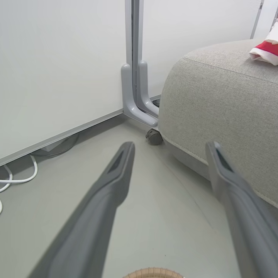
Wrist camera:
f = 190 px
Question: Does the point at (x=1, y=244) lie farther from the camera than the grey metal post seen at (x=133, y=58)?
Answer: no

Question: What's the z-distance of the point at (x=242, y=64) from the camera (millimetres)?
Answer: It's roughly 328 millimetres from the lens.

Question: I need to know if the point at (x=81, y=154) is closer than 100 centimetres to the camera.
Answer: yes

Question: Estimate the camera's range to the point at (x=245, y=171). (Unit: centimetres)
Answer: Maybe 35.3 centimetres.

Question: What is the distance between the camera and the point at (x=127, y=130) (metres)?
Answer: 0.748 metres or so.

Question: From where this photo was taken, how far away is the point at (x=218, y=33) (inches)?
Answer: Close to 36.3 inches.

